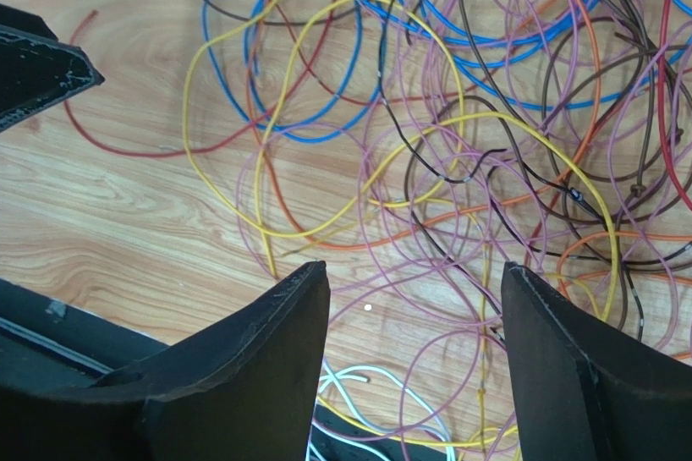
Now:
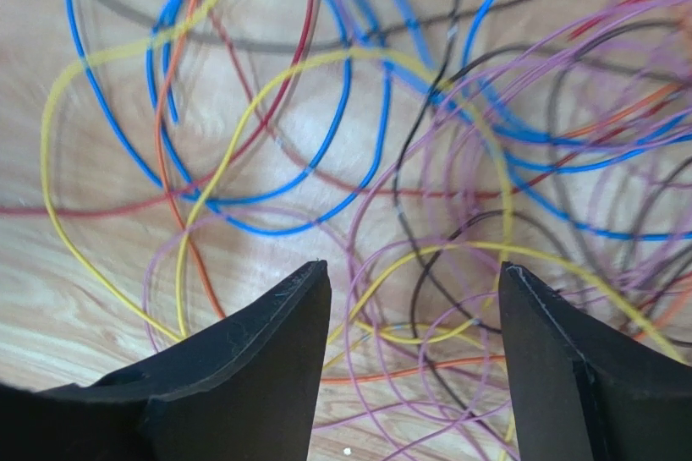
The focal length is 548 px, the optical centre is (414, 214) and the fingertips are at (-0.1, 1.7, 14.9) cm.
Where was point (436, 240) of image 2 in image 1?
[419, 129]
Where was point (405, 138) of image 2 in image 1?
[394, 63]
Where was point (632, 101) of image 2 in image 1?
out of view
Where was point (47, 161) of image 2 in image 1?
[186, 118]
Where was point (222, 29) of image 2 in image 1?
[285, 17]
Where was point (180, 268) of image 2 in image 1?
[257, 177]
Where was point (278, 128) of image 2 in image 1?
[318, 72]
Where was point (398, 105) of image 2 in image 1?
[390, 44]
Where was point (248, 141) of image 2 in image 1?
[297, 82]
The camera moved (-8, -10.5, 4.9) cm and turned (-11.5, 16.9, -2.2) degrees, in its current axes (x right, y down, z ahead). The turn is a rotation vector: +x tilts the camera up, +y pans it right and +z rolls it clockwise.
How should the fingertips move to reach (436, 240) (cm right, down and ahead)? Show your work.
In image 1: (419, 129)
Lens distortion: small
Without the rotation = (419, 129) rotated by (11.5, -16.9, 2.2) degrees = (254, 1)
Disparity in y = 1 − 240 = -239 px
Pixels from centre = 1 − 214 = -213 px
Depth = (focal length × move down − pixels from centre × move ahead) / disparity = (548 × (-10.5) − (-213) × 4.9) / (-239) = (-5754 − (-1043.7)) / (-239) = -4710.3 / (-239) = 19.7 cm
Right of the camera = (x − centre x) × depth / focal length = (436 − 414) × 19.7 / 548 = 0.8 cm
Down from the camera = (y − centre y) × depth / focal length = (240 − 214) × 19.7 / 548 = 0.9 cm
From the fingertips = (right, down, depth) − fingertips = (0.8, 0.9, 19.7) − (-0.1, 1.7, 14.9) = (0.9, -0.8, 4.8) cm
Is that point where the fingertips would close? no
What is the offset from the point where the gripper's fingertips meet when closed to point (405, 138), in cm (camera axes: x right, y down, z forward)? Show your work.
In image 1: (394, 63)
Lens distortion: small
Without the rotation = (394, 63) rotated by (11.5, -16.9, 2.2) degrees = (225, -82)
Disparity in y = -82 − 138 = -220 px
Pixels from centre = -82 − 214 = -296 px
Depth = (focal length × move down − pixels from centre × move ahead) / disparity = (548 × (-10.5) − (-296) × 4.9) / (-220) = (-5754 − (-1450.4)) / (-220) = -4303.6 / (-220) = 19.6 cm
Right of the camera = (x − centre x) × depth / focal length = (405 − 414) × 19.6 / 548 = -0.3 cm
Down from the camera = (y − centre y) × depth / focal length = (138 − 214) × 19.6 / 548 = -2.7 cm
From the fingertips = (right, down, depth) − fingertips = (-0.3, -2.7, 19.6) − (-0.1, 1.7, 14.9) = (-0.2, -4.4, 4.7) cm
Is that point where the fingertips would close? no
